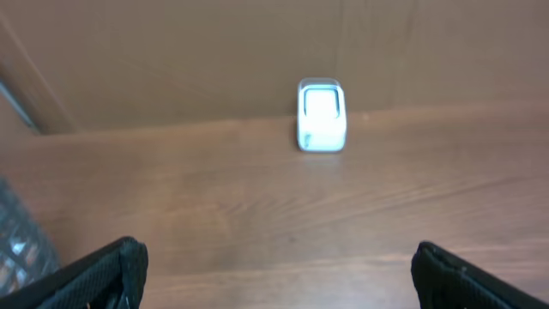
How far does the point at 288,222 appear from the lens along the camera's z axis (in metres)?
0.443

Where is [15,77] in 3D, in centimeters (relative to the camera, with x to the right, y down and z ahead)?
(-58.5, -17.5, 62.1)

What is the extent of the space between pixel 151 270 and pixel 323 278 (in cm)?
24.2

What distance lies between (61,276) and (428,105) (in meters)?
0.755

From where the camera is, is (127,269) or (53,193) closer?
(127,269)

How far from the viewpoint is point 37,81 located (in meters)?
0.628

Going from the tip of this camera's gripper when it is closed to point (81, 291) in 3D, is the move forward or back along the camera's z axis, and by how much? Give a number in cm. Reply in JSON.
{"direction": "back", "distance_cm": 2.7}

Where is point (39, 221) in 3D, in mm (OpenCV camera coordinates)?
(-396, 111, 462)

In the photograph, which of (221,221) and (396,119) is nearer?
(221,221)

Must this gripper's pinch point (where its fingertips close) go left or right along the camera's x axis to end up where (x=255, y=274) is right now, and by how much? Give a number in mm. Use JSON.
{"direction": "left", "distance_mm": 28}

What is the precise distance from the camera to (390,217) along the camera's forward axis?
0.442 m

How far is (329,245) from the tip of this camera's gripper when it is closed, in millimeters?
340

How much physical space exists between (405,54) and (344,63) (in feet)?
0.431

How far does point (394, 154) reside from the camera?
0.549m

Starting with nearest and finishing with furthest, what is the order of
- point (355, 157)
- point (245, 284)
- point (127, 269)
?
1. point (127, 269)
2. point (245, 284)
3. point (355, 157)

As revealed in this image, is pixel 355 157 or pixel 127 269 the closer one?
pixel 127 269

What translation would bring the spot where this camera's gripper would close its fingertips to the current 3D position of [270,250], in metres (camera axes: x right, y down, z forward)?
(-0.007, 0.105, 0.314)

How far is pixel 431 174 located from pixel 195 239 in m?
0.425

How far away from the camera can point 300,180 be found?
0.508 m

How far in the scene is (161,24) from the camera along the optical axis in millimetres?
547

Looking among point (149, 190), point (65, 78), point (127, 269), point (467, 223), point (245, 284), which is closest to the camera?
point (127, 269)

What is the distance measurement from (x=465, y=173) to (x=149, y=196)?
572 mm

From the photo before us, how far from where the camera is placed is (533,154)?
1.750 ft

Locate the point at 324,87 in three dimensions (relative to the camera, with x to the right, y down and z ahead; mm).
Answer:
(101, -142, 579)

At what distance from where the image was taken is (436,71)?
629 millimetres

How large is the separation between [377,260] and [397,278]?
33mm

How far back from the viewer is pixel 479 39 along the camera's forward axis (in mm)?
585
